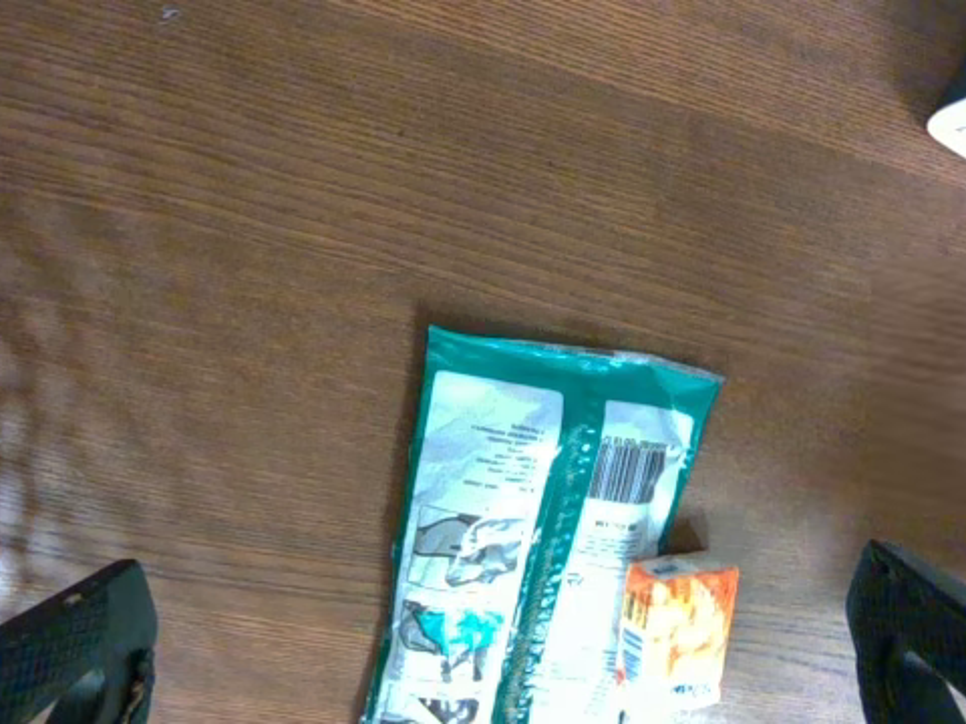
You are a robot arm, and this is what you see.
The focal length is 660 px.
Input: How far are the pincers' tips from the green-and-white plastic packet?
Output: 8.1 inches
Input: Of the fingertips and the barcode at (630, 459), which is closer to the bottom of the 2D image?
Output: the fingertips
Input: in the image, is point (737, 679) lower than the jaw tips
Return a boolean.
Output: true
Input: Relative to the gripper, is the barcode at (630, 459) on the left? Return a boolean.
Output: false
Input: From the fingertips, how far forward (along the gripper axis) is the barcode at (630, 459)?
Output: 7.3 inches
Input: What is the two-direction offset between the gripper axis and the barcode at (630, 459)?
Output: right: 2.6 inches / down: 4.1 inches
